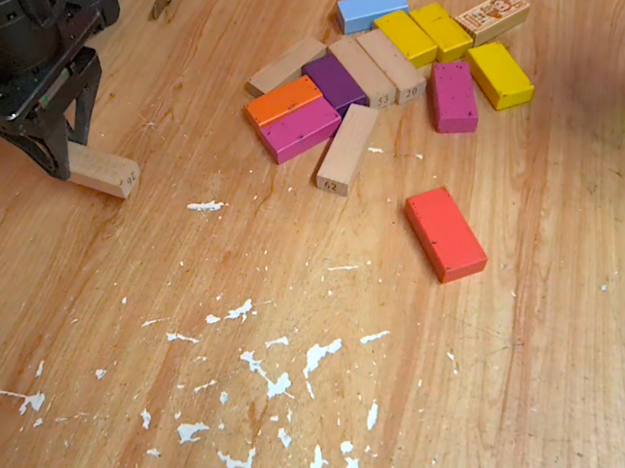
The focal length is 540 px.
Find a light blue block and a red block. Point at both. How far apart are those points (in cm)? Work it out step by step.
Light blue block: at (360, 10), depth: about 49.3 cm
Red block: at (445, 235), depth: about 35.8 cm
Offset across the image: about 19.7 cm
Depth offset = 49.3 - 35.8 = 13.5 cm
Total distance = sqrt(offset across the image^2 + depth offset^2) = sqrt(19.7^2 + 13.5^2) = 23.9 cm
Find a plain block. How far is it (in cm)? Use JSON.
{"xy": [350, 143], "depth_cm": 41.5}
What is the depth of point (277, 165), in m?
0.43
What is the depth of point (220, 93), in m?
0.48
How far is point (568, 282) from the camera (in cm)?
34.4
